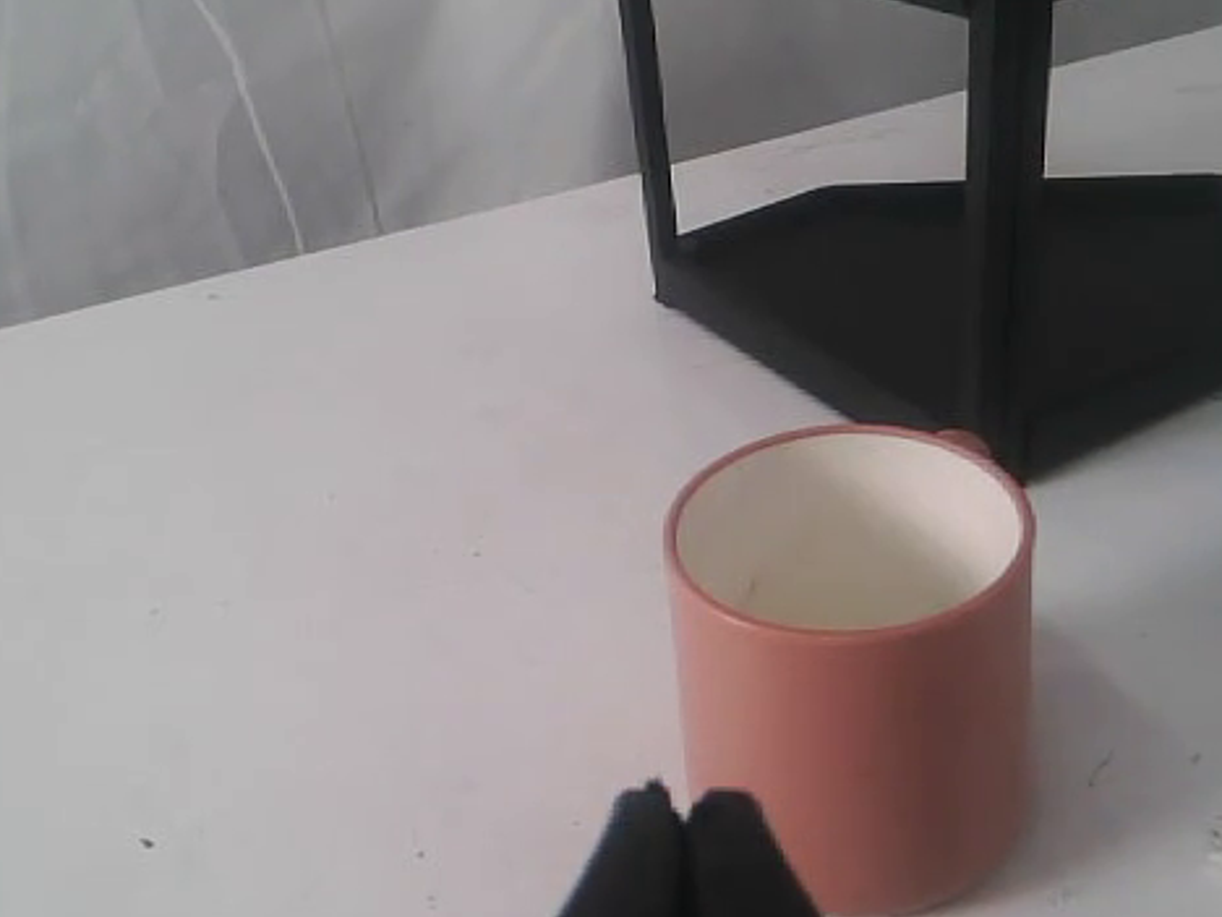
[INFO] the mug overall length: 11.3 centimetres
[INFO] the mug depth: 25.0 centimetres
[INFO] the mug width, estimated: 7.7 centimetres
